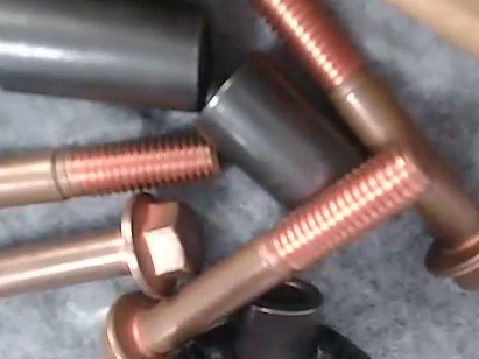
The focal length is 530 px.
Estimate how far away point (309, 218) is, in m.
0.10
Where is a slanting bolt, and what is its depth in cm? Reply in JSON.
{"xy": [303, 227], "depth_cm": 9.7}
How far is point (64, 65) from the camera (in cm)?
9.2
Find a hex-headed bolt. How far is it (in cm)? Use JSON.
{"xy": [164, 246], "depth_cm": 10.8}
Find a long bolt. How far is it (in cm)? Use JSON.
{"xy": [385, 118], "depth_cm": 10.2}
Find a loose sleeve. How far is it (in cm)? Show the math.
Position in the image: (269, 131)
Opposite edges: (222, 85), (327, 186)
Apparent span = √((327 - 222)² + (186 - 85)²) = 146 px
Physical span ≈ 2.6 cm
Distance = focal length · physical span / apparent span = 530 · 2.6 / 146 = 9.4 cm
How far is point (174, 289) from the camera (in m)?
0.12
